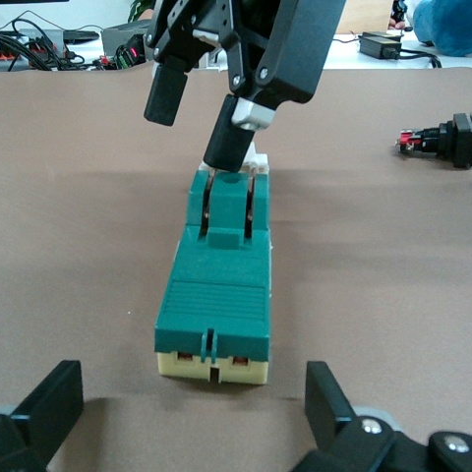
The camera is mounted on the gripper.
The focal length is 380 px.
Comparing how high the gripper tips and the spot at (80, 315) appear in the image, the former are lower.
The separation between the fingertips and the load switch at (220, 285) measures 4.5 cm.
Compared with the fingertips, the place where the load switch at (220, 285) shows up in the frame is higher.
